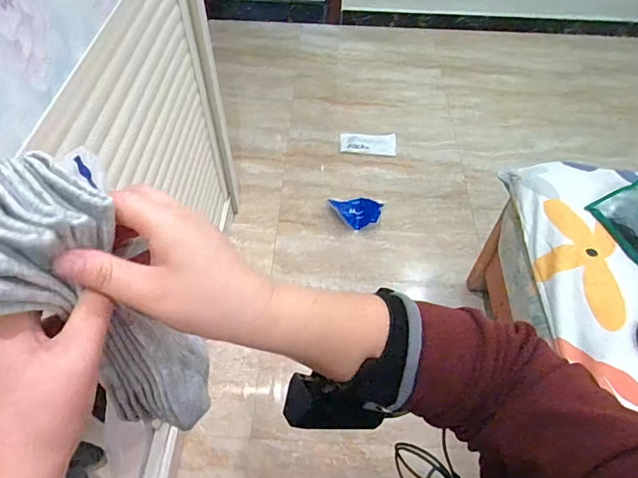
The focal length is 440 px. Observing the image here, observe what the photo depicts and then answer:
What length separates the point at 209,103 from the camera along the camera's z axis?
1.41 meters

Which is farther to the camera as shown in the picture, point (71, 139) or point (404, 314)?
point (71, 139)

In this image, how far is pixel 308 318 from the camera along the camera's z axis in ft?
0.84

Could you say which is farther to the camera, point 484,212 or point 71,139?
point 484,212

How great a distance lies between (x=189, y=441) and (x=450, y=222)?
1.24 metres

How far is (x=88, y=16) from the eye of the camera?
69.9 centimetres

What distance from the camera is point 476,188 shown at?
6.375 feet

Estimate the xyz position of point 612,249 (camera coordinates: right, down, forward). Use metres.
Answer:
(0.663, 0.023, 0.996)

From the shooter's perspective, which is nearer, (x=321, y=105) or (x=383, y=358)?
(x=383, y=358)

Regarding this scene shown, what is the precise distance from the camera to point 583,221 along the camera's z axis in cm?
106.0

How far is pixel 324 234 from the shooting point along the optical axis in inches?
69.67

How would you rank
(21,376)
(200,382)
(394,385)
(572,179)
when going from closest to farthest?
(21,376) → (394,385) → (200,382) → (572,179)

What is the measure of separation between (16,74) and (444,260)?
4.673 ft

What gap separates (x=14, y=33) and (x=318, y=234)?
130.2cm

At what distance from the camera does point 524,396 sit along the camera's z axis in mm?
261

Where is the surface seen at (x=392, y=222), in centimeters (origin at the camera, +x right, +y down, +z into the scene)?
(29.8, -6.6, 178.9)

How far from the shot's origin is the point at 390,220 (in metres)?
1.80

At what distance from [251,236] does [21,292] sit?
62.81 inches

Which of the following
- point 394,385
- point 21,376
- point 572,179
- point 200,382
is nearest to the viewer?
point 21,376

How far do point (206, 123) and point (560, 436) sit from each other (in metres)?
1.38

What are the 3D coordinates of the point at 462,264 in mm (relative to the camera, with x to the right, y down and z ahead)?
(531, 94, 1635)

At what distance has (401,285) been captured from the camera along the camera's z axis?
63.92 inches

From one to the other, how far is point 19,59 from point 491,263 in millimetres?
1320
